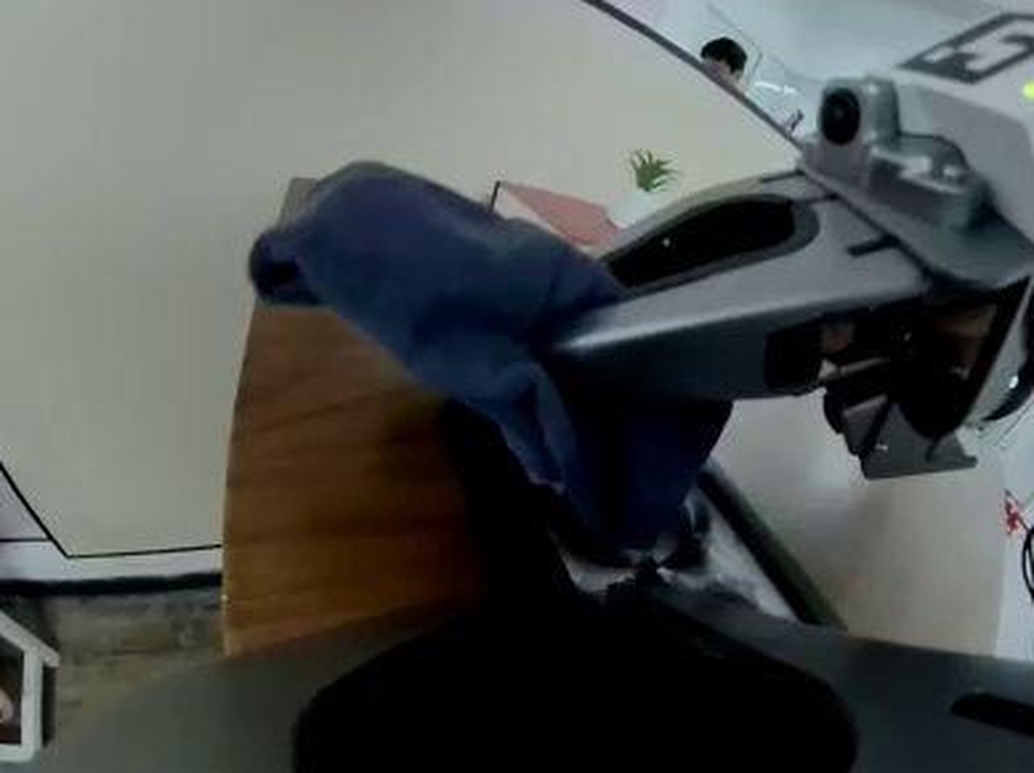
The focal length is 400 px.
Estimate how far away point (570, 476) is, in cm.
10.8
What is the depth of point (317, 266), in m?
0.075
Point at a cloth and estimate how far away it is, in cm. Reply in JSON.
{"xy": [447, 282], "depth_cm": 8.4}
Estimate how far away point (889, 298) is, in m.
0.072
